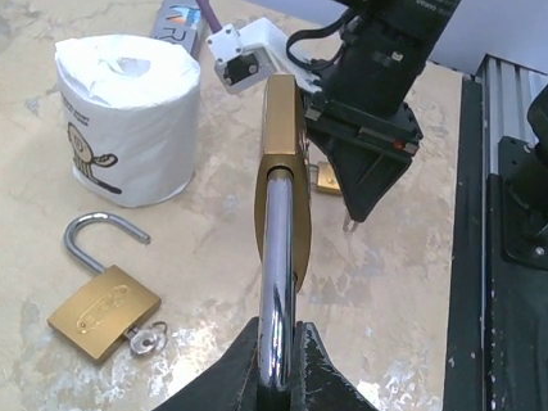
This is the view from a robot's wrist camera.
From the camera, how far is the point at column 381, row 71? 34 centimeters
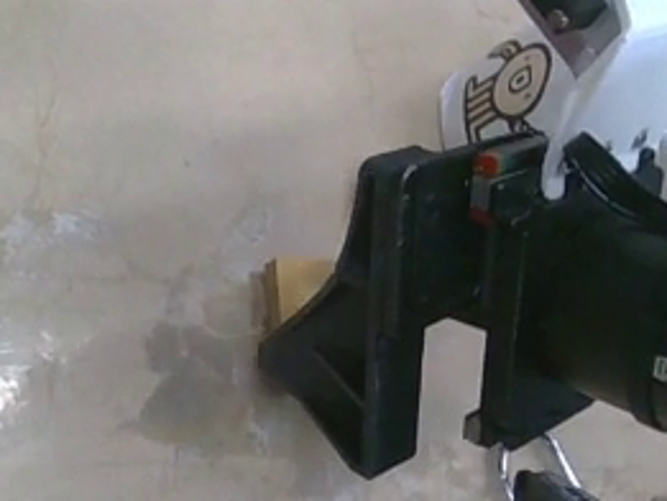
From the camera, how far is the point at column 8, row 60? 37 centimeters
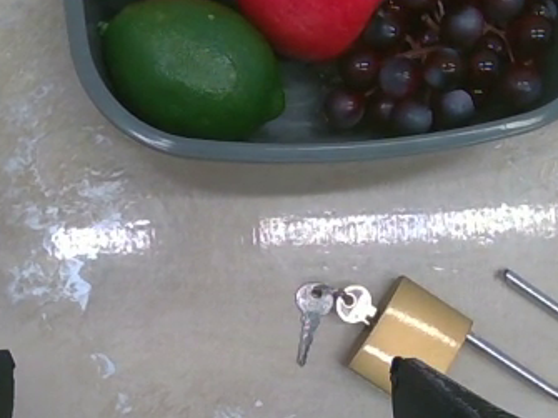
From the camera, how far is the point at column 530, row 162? 37 centimeters
